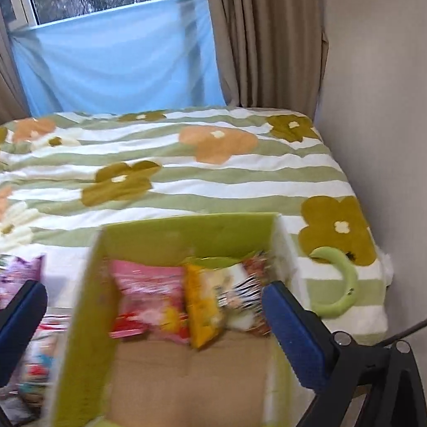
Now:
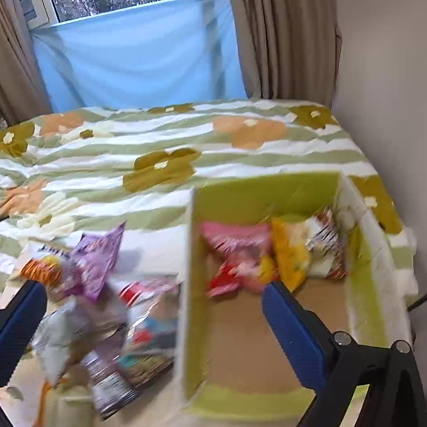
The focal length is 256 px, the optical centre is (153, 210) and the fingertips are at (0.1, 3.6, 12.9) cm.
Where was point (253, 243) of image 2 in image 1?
[159, 291]
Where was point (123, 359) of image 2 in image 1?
[25, 386]
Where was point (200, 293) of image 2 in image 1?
[103, 333]
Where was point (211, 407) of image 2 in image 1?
out of view
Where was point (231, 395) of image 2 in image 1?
out of view
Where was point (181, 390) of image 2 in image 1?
out of view
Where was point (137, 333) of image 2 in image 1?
[33, 367]
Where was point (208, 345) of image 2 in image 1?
[108, 384]
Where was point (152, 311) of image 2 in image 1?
[46, 349]
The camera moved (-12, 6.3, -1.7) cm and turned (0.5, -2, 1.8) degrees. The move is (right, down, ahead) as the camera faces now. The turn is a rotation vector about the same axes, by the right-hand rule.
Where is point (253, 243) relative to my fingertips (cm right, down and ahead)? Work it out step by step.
Match in image 1: (159, 291)
Lens distortion: too large to triangulate
Depth by eye ≈ 34.3 cm
Right of the camera ≈ 14.3 cm
Down from the camera ≈ 4.7 cm
From the fingertips = (right, down, depth) - fingertips = (14.3, 4.7, 34.3) - (0.1, 3.6, 12.9) = (14.2, 1.1, 21.4) cm
Would the fingertips close on that exact spot? no
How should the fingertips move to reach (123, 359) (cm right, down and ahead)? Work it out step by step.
Match in image 1: (25, 386)
Lens distortion: too large to triangulate
Depth by eye ≈ 26.9 cm
Right of the camera ≈ -3.5 cm
Down from the camera ≈ 18.0 cm
From the fingertips = (right, down, depth) - fingertips = (-3.5, 18.0, 26.9) - (0.1, 3.6, 12.9) = (-3.6, 14.4, 14.0) cm
Would the fingertips close on that exact spot? no
